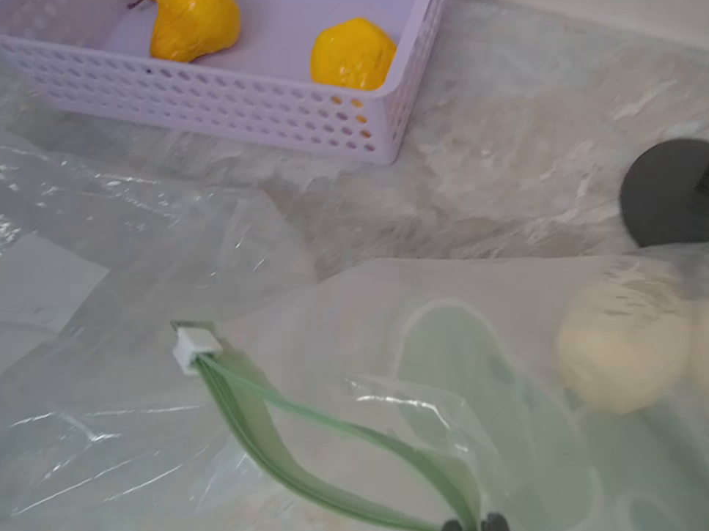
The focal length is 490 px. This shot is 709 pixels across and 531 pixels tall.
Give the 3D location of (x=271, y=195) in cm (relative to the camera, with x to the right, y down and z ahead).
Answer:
(-6.2, -5.3, 43.2)

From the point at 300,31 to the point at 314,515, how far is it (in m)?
0.41

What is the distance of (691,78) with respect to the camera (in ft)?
1.31

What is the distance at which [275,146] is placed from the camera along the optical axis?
0.46m

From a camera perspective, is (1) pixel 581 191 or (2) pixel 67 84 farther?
(2) pixel 67 84

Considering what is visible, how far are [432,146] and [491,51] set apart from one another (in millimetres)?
125

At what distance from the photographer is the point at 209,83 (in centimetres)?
40.4

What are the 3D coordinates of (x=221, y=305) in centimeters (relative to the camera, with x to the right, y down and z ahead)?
(-9.1, 2.7, 39.4)

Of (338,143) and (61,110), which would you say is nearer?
(338,143)

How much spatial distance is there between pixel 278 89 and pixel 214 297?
0.15 meters

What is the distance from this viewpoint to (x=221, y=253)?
0.41m

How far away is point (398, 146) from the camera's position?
0.42m

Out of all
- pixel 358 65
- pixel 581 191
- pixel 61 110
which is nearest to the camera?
pixel 581 191

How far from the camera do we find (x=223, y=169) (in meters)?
0.46

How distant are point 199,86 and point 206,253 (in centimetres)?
11.9

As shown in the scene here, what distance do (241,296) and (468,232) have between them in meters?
0.17

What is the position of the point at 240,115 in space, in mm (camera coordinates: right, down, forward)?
(-86, -113, 429)

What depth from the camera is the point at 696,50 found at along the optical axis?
40.8 centimetres

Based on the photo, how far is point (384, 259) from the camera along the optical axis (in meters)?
0.38

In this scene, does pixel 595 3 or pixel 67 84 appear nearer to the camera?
pixel 595 3

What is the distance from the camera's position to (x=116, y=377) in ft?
1.27

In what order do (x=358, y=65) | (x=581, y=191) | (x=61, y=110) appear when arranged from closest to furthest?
(x=581, y=191), (x=358, y=65), (x=61, y=110)

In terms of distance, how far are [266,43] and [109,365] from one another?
1.003 ft
